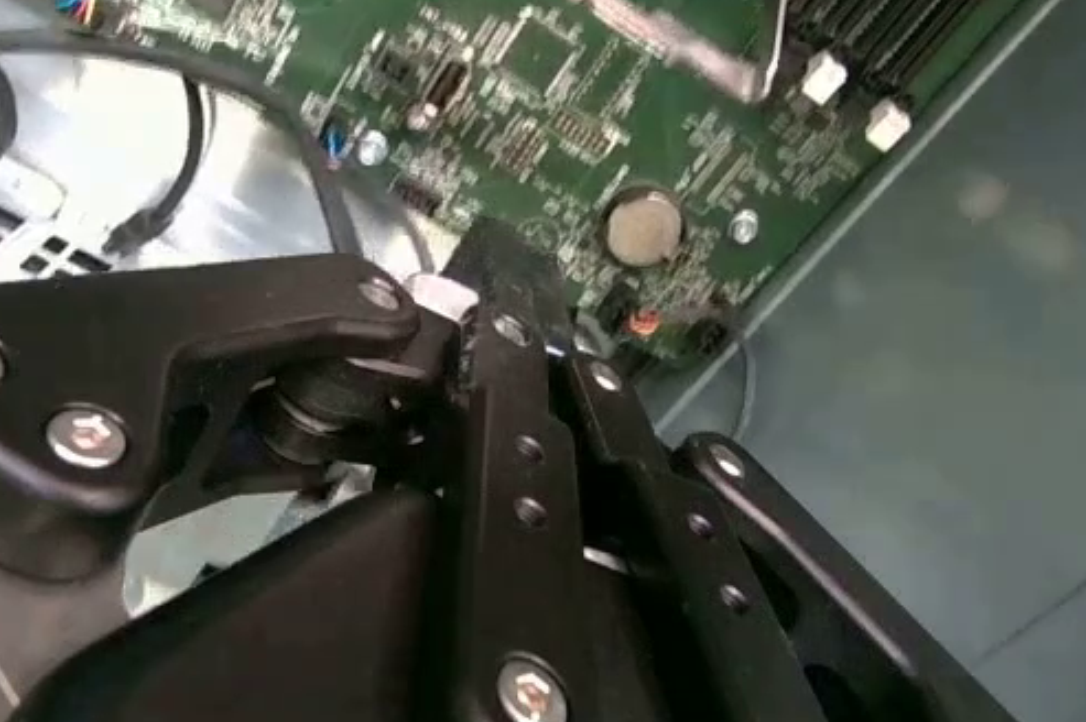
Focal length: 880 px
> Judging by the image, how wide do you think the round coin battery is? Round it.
0.02m.
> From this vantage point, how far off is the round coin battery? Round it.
0.23m.
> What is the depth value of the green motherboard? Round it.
0.22m.
